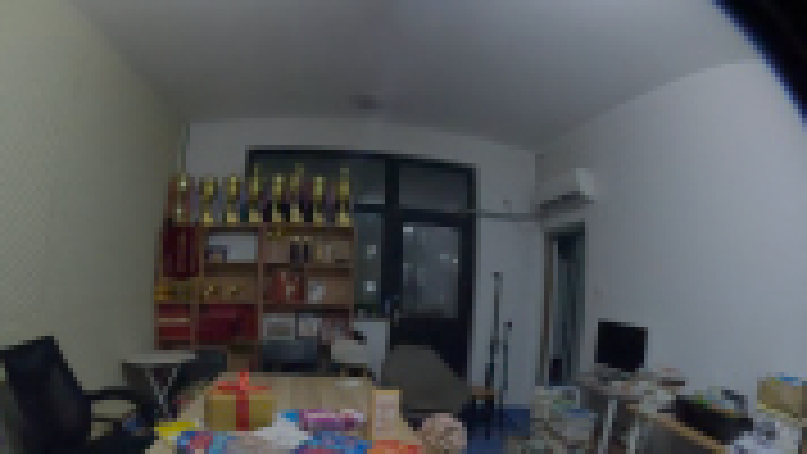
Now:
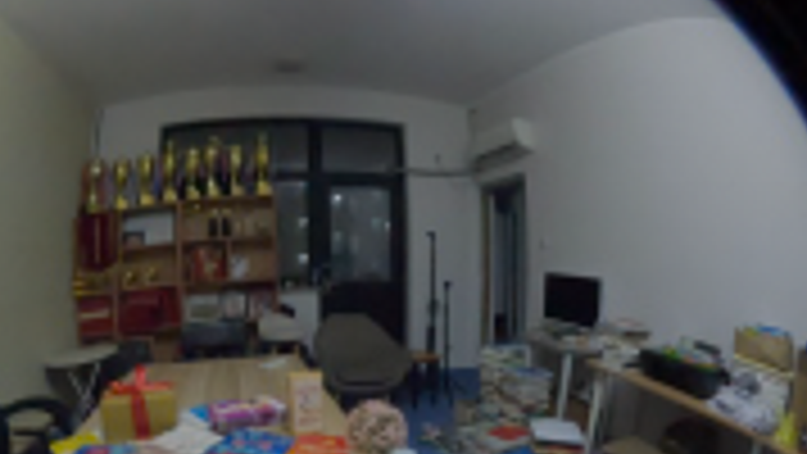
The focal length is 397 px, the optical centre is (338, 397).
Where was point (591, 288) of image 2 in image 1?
[638, 336]
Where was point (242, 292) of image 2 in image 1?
[318, 316]
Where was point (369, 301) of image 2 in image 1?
[434, 335]
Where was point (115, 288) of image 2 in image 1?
[196, 299]
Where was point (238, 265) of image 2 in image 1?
[315, 290]
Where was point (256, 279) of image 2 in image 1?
[331, 304]
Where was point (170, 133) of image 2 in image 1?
[255, 157]
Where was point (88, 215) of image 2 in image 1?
[174, 227]
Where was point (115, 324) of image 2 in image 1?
[193, 333]
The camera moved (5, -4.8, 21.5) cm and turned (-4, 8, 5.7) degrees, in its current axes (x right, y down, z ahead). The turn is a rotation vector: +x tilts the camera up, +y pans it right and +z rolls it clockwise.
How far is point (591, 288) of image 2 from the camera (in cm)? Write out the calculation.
Match in image 1: (638, 336)
Lens distortion: too large to triangulate
Depth ≈ 216.9 cm
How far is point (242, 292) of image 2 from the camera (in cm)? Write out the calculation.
Match in image 1: (318, 316)
Lens distortion: small
With the camera's turn undone = (318, 316) rotated by (4, -8, -5.7) degrees = (251, 290)
Parallax in x = 251 − 242 = 9 px, too small to triangulate
Depth ≈ 325.7 cm
